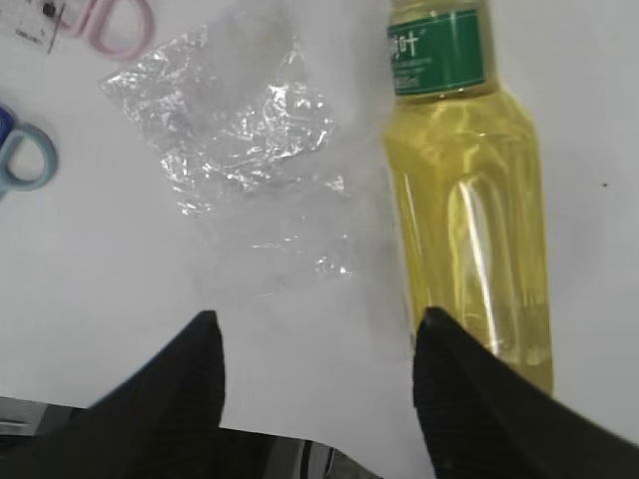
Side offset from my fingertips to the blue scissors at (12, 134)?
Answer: Left: 14.8 centimetres
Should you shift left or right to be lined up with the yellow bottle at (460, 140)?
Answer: Right
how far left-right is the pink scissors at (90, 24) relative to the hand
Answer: Left: 10.2 centimetres
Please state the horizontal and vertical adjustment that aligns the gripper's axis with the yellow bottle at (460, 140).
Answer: Right: 5.6 centimetres and up: 2.4 centimetres
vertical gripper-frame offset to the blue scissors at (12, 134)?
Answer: Up: 1.1 centimetres
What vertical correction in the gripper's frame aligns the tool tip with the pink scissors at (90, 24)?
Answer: Up: 6.1 centimetres
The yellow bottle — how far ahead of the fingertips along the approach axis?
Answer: 8.0 centimetres
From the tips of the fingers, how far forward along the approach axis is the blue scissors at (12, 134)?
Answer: 14.6 centimetres
